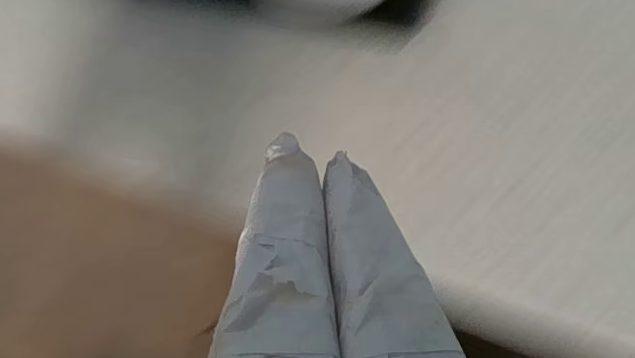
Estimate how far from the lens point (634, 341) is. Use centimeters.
27.1 centimeters
